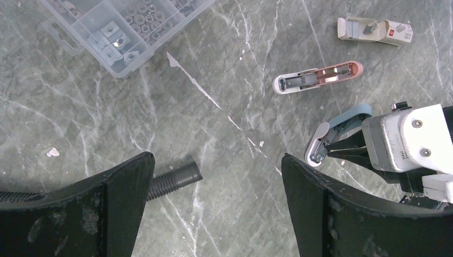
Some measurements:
[request] Sideways, where's the black ribbed hose at (184, 176) compared to the fingertips?
[reply] 45 mm to the left
[request] The black ribbed hose at (184, 176): still ahead of the fingertips after they advance 90 mm in the direction they face? Reply YES or NO.
[reply] NO
